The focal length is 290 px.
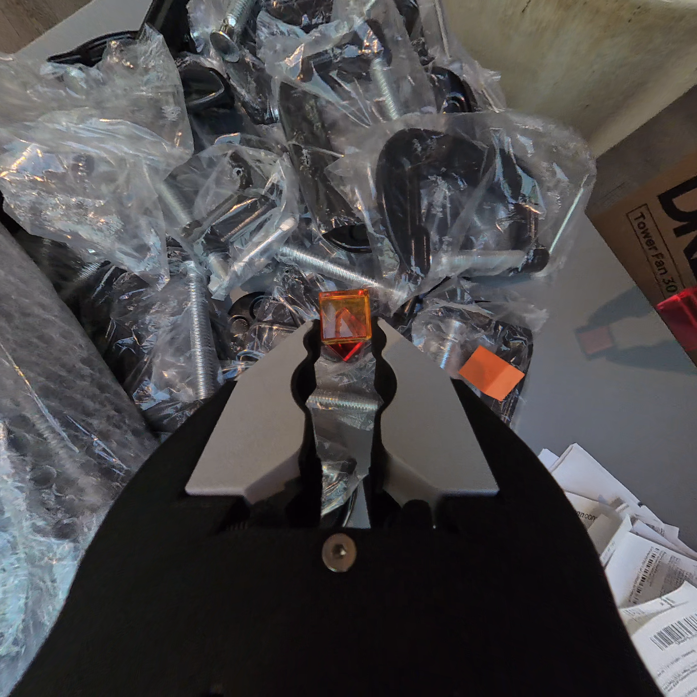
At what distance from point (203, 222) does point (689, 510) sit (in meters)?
0.420

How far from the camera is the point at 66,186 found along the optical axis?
0.494ft

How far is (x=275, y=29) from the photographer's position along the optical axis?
20.4 cm

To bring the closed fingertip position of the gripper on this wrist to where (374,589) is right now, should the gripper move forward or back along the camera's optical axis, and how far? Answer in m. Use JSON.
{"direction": "back", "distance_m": 0.107}

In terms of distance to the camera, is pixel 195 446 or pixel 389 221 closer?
pixel 195 446

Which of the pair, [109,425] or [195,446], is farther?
[109,425]

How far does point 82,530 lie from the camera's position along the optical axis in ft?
0.435

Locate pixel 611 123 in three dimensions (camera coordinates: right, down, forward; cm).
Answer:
(42.2, -36.1, 46.9)

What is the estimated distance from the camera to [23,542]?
125mm

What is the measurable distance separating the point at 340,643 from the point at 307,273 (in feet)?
0.657

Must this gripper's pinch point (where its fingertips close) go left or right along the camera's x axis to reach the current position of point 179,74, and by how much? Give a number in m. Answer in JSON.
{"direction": "left", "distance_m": 0.107}

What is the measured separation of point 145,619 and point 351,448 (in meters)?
0.199

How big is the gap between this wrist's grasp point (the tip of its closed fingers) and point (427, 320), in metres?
0.076

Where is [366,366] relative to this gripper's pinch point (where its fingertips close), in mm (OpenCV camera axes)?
(14, 28, 74)

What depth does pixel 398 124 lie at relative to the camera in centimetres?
16.3

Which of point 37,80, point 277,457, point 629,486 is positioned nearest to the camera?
point 277,457

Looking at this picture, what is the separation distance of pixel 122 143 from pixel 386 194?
15.0 cm

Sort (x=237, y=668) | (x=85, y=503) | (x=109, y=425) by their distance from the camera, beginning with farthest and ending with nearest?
(x=109, y=425), (x=85, y=503), (x=237, y=668)

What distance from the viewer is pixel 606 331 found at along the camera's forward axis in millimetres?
236

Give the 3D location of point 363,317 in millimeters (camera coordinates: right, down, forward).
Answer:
(8, -16, 148)

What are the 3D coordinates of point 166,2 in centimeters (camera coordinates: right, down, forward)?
(-12.7, -24.2, 20.4)

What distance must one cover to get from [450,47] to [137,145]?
0.231 m

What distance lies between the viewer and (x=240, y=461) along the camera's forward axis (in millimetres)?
69

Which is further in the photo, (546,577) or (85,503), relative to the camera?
(85,503)

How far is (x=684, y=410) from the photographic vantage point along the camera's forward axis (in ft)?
0.766

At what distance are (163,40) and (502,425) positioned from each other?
29.0 centimetres

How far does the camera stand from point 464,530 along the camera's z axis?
56mm
